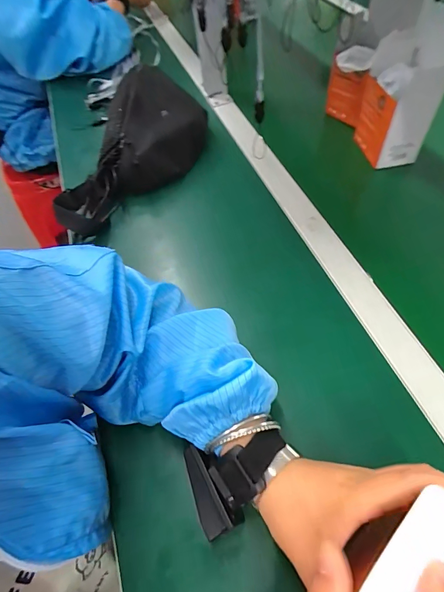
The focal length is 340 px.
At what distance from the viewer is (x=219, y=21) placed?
1.419 feet

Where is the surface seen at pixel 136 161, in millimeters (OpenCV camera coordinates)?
(-127, -201, 513)

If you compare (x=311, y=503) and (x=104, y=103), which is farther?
(x=104, y=103)

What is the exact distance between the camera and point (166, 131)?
52.5 centimetres

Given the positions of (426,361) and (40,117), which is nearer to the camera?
(426,361)

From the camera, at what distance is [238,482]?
244 mm

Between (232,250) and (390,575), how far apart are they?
1.241ft

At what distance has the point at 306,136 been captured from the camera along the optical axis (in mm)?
675

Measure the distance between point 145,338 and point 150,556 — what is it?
0.590 ft

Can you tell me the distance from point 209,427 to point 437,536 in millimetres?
152

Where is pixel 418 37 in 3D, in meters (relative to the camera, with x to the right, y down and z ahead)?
(0.275, -0.362, 0.481)

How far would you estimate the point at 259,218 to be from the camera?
480 millimetres

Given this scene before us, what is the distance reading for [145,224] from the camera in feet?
1.685

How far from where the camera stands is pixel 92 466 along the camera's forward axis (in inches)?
10.23

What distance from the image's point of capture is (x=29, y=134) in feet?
3.139

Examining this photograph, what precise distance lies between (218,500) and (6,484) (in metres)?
0.152

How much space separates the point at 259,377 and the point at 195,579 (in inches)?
6.89

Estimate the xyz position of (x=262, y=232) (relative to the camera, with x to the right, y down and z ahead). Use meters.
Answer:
(0.056, -0.088, 0.476)

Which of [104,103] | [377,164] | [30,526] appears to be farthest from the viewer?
[104,103]

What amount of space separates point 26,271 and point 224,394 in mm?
165

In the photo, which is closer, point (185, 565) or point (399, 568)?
point (399, 568)

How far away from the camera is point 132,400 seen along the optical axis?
32.6 centimetres

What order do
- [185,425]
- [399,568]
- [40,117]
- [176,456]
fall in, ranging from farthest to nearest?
1. [40,117]
2. [176,456]
3. [185,425]
4. [399,568]
